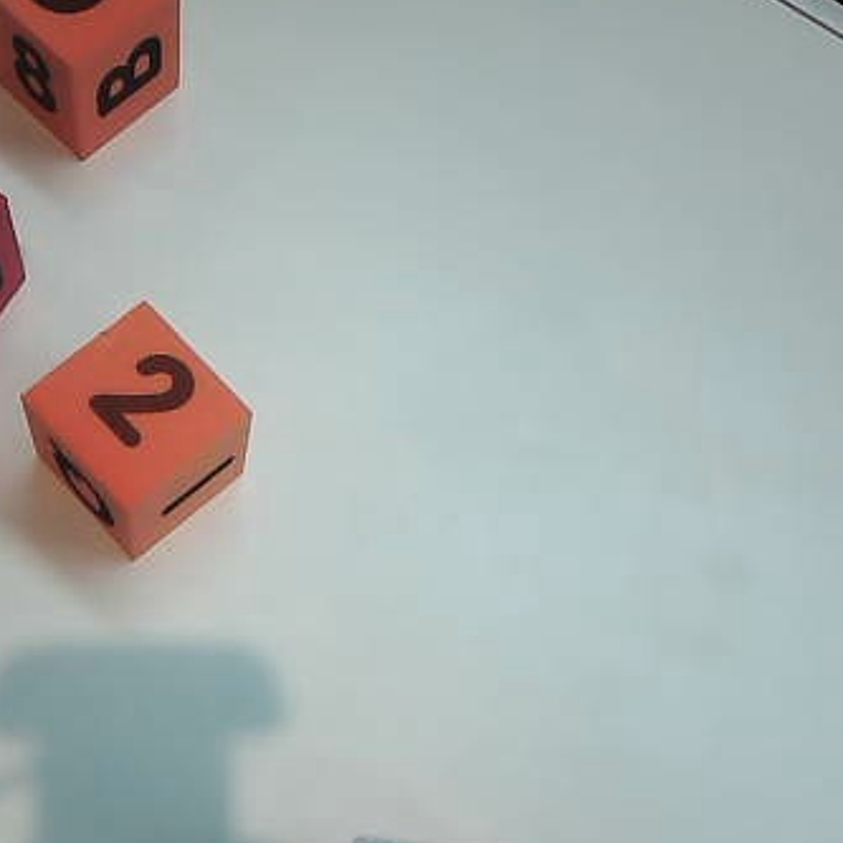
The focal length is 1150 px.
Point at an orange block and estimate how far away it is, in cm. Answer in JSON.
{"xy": [135, 421], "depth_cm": 35.0}
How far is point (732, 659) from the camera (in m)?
0.398
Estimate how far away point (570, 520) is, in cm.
40.7
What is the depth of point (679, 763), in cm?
38.6
